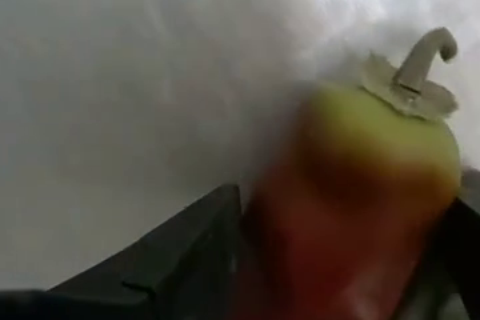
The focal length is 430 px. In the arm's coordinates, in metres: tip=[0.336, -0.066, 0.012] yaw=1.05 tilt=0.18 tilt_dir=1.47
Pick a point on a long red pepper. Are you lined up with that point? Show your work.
Long red pepper: at (354, 195)
Where the gripper would land: (339, 203)
Offset right in the image ~ -0.003 m
Offset up in the image ~ 0.011 m
Image right, in the arm's axes = (cos(yaw), sin(yaw)) = (cos(1.05), sin(1.05)) = (0.498, 0.867)
Image up, in the arm's axes = (-sin(yaw), cos(yaw)) = (-0.867, 0.498)
Move = offset right * image right + offset up * image up = -0.003 * (0.498, 0.867) + 0.011 * (-0.867, 0.498) = (-0.011, 0.003) m
Target = tip + move = (0.336, -0.066) + (-0.011, 0.003) = (0.325, -0.063) m
Distance to move = sqrt((-0.011)**2 + 0.003**2) = 0.011 m
Lined up (within 0.02 m)? 0.011 < 0.02, so yes
